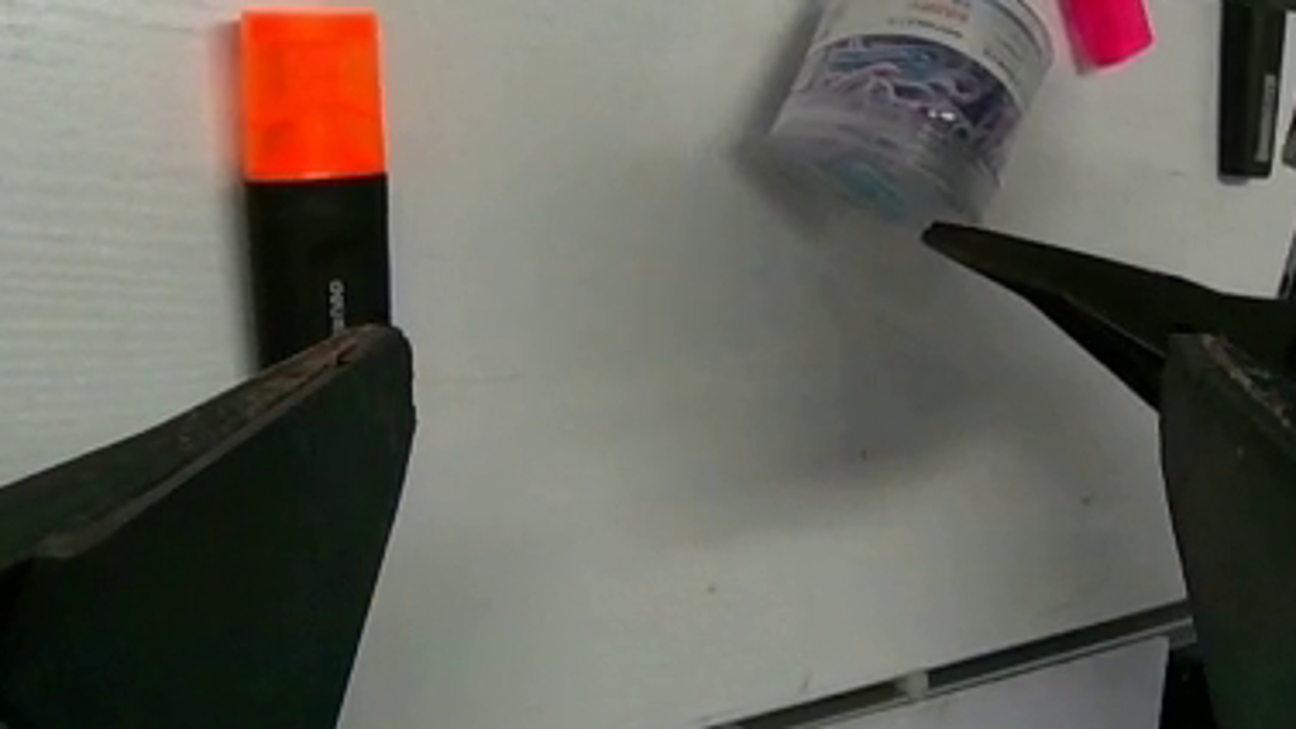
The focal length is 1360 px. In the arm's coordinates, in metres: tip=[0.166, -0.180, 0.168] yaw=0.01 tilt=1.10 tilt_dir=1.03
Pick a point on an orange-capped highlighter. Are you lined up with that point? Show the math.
Orange-capped highlighter: at (314, 128)
Spot straight below the gripper: (225, 284)
Gap right in the image ≈ 0.011 m
Gap up in the image ≈ 0.031 m
Image right, in the arm's axes = (cos(yaw), sin(yaw)) = (cos(0.01), sin(0.01)) = (1.000, 0.010)
Image up, in the arm's axes = (-sin(yaw), cos(yaw)) = (-0.010, 1.000)
Move = gap right × image right + gap up × image up = 0.011 × (1.000, 0.010) + 0.031 × (-0.010, 1.000) = (0.011, 0.031) m
Target = tip + move = (0.166, -0.180) + (0.011, 0.031) = (0.177, -0.149) m
Distance to move = √(0.011² + 0.031²) = 0.033 m
Lined up (within 0.02 m)? 0.033 ≥ 0.02, so no
